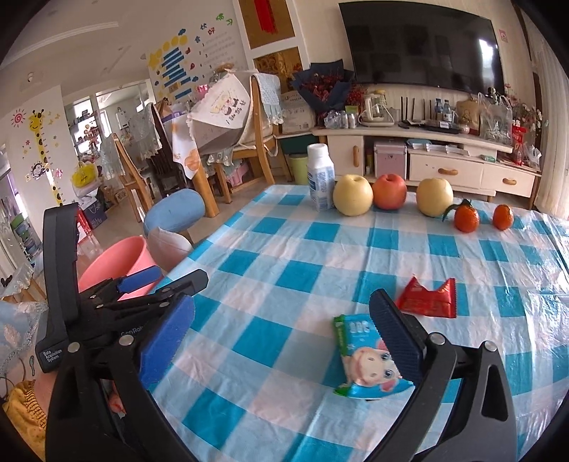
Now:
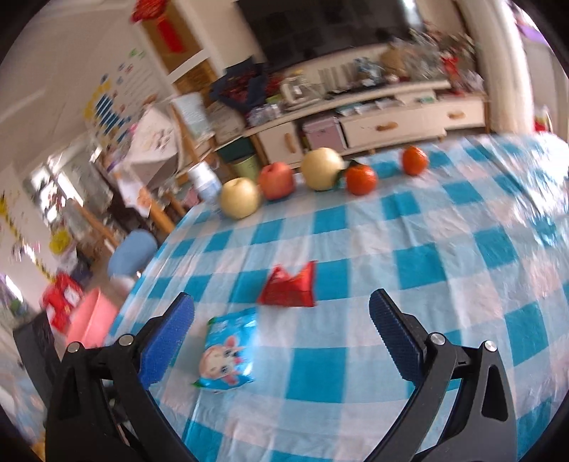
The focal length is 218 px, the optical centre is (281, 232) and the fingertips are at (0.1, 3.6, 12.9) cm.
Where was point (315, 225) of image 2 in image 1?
[430, 246]
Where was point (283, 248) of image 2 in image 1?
[405, 259]
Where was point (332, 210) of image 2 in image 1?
[443, 237]
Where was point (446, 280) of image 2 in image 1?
[525, 316]
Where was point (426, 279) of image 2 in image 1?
[514, 312]
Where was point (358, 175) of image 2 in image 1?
[469, 214]
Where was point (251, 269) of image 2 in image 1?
[375, 272]
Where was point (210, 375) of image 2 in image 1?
[365, 381]
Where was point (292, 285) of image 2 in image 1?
[438, 296]
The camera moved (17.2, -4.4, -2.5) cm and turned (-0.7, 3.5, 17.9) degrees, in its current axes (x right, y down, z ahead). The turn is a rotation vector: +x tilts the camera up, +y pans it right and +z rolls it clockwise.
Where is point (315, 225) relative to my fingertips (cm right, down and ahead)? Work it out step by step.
Match in image 1: (430, 246)
Lens distortion: too large to triangulate
Depth ≈ 33.8 cm
Right of the camera = (x − centre x) × depth ÷ focal length = (315 − 281) × 33.8 ÷ 218 = 5.3 cm
Down from the camera = (y − centre y) × depth ÷ focal length = (225 − 232) × 33.8 ÷ 218 = -1.1 cm
Offset = (right, down, depth) − fingertips = (5.3, -1.1, 33.8) − (0.1, 3.6, 12.9) = (5.2, -4.7, 20.9) cm
Is that point where the fingertips would close? no
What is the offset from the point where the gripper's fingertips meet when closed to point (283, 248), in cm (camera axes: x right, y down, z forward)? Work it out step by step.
Match in image 1: (405, 259)
Lens distortion: too large to triangulate
Depth ≈ 32.7 cm
Right of the camera = (x − centre x) × depth ÷ focal length = (283 − 281) × 32.7 ÷ 218 = 0.3 cm
Down from the camera = (y − centre y) × depth ÷ focal length = (248 − 232) × 32.7 ÷ 218 = 2.4 cm
Offset = (right, down, depth) − fingertips = (0.3, 2.4, 32.7) − (0.1, 3.6, 12.9) = (0.2, -1.2, 19.8) cm
Is that point where the fingertips would close? no
